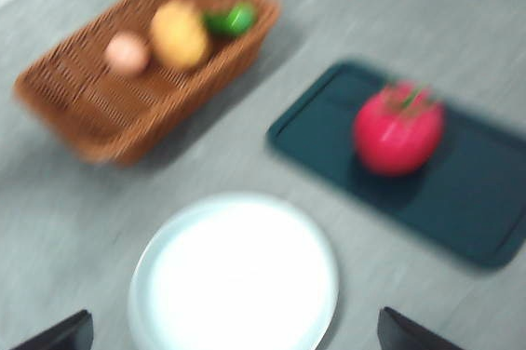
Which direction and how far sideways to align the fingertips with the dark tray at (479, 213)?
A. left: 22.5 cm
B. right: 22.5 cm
B.
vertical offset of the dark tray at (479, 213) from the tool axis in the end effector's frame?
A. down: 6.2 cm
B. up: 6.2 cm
A.
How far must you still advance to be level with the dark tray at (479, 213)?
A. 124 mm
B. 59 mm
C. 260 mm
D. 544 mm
C.
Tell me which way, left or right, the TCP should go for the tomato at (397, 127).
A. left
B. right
B.
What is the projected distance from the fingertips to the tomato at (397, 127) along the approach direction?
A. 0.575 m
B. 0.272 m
B.
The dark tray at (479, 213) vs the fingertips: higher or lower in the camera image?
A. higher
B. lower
A.
